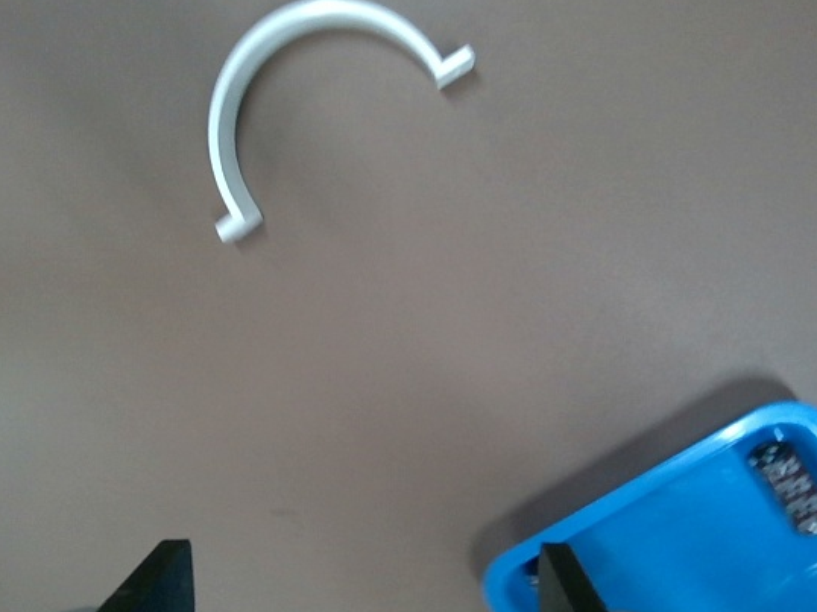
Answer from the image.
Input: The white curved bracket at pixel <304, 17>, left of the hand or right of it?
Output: The answer is left.
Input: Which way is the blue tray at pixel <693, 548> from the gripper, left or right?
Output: My answer: right.
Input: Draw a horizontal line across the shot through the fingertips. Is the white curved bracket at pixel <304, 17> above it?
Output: Yes.
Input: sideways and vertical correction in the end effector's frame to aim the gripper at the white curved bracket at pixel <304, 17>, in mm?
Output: The gripper should go 50mm left and 249mm up.
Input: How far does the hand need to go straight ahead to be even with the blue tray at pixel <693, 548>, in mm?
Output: Approximately 262mm.
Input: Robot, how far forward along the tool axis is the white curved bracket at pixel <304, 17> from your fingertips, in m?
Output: Roughly 0.217m ahead of the tips.
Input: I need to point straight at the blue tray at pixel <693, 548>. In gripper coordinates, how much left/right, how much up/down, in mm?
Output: Move 226mm right and 108mm down.
